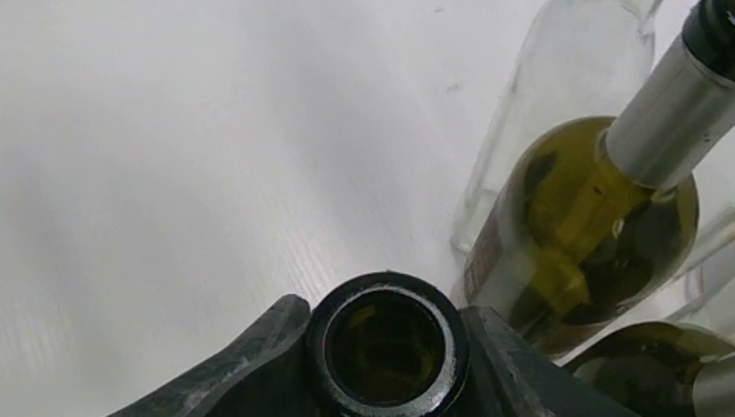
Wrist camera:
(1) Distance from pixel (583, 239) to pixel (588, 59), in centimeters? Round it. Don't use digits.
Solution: Eight centimetres
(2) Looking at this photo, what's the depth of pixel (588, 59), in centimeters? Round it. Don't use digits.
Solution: Twenty-six centimetres
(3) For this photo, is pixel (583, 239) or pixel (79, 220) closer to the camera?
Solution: Pixel (583, 239)
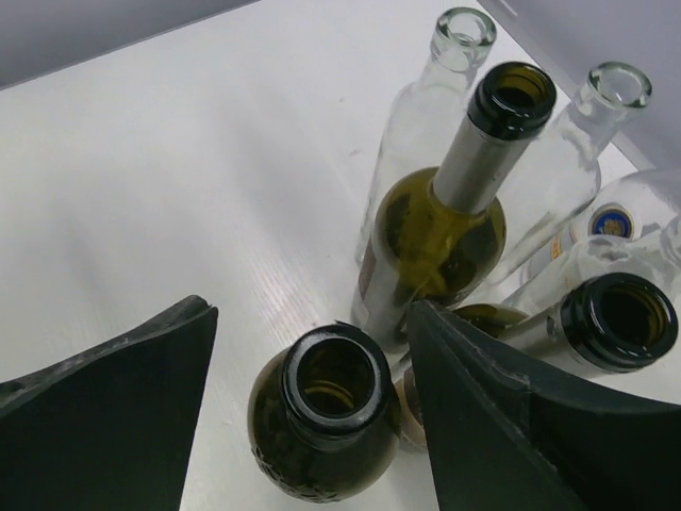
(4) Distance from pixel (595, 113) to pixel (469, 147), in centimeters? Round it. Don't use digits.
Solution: Eight centimetres
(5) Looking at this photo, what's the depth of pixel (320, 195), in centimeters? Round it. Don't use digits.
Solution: Forty-seven centimetres
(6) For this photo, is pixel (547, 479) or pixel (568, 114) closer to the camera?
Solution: Pixel (547, 479)
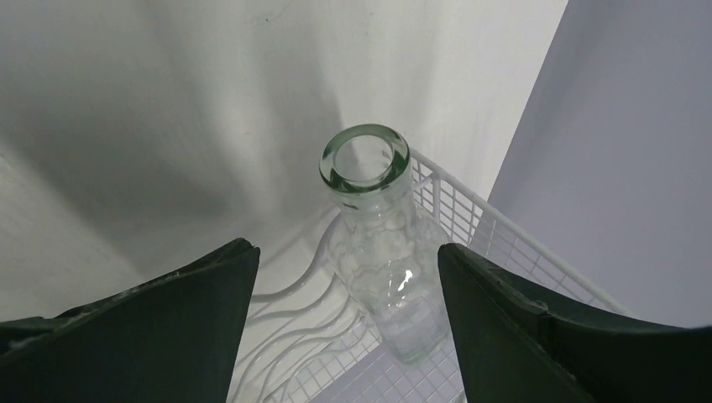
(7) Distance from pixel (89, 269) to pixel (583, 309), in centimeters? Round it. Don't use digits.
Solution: Fifteen centimetres
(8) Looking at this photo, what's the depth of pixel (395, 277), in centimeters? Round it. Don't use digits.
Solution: Seventeen centimetres
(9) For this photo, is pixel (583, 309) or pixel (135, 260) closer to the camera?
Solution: Pixel (583, 309)
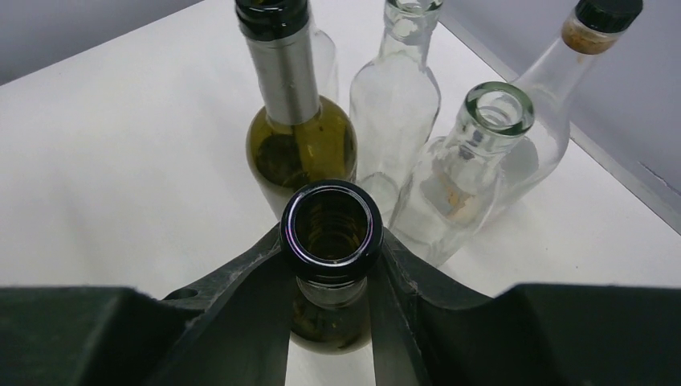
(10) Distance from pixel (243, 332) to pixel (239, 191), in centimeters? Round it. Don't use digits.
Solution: Thirty-six centimetres
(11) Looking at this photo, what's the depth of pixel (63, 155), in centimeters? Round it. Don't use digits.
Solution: Forty-four centimetres
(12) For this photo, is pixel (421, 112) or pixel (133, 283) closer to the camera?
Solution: Pixel (421, 112)
